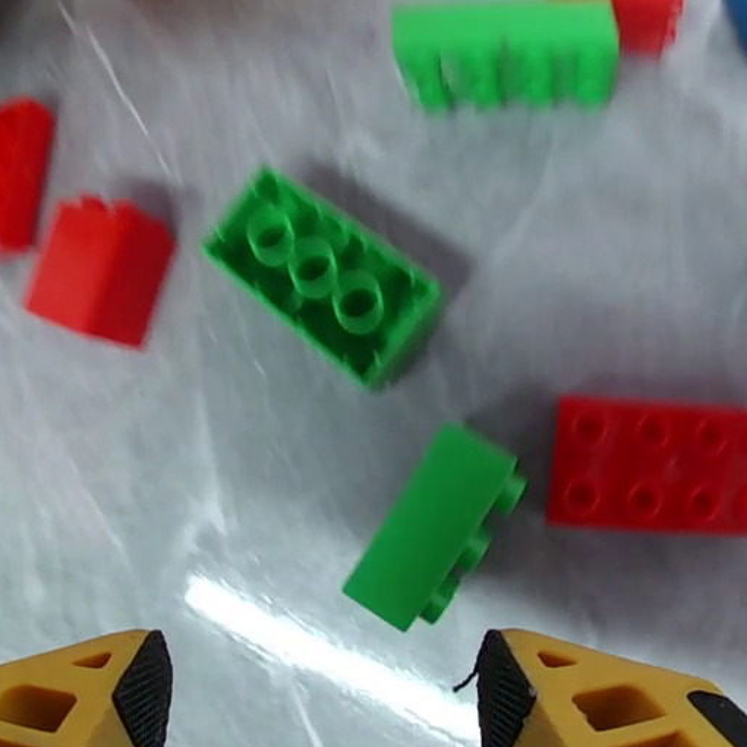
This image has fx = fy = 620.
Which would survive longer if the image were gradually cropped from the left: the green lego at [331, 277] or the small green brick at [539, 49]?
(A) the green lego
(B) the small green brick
(B) the small green brick
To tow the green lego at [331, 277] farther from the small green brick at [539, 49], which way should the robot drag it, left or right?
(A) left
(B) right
(A) left
